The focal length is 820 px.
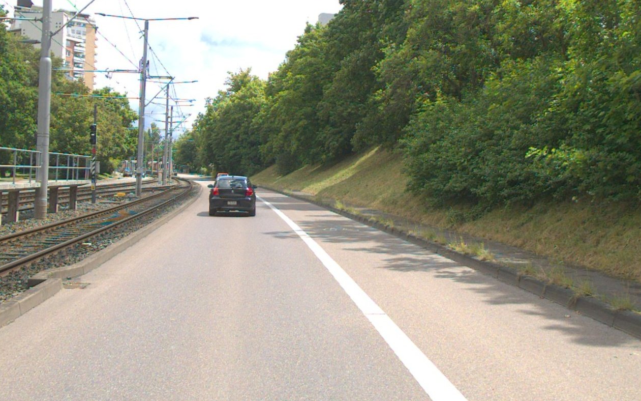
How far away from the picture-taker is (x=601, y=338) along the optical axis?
811 cm

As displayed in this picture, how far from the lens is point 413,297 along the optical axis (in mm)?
10515

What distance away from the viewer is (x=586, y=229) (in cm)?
1491

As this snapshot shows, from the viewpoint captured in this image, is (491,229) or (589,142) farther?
(491,229)

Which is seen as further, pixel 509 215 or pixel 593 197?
pixel 509 215

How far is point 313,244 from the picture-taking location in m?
18.2

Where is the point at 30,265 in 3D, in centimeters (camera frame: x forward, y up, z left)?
(1334, -103, 477)

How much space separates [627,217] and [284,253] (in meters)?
6.29

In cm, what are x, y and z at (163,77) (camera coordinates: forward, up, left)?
(5167, 749, 997)

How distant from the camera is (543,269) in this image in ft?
37.9

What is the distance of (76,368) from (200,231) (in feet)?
50.6

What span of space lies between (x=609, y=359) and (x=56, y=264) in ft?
27.5

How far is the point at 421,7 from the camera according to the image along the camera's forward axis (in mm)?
27237

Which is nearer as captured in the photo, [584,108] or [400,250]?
[584,108]

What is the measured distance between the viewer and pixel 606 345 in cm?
780

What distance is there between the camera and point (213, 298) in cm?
1026

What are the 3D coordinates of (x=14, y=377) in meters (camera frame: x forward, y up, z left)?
(6.15, -1.28, 2.31)

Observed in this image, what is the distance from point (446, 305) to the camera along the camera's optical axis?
32.9ft

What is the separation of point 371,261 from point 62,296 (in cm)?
618

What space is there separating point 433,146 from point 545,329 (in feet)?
53.2

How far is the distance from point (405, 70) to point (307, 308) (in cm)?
2115

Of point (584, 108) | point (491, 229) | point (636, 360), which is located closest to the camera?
point (636, 360)

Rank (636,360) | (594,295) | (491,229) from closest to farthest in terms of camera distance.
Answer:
(636,360), (594,295), (491,229)
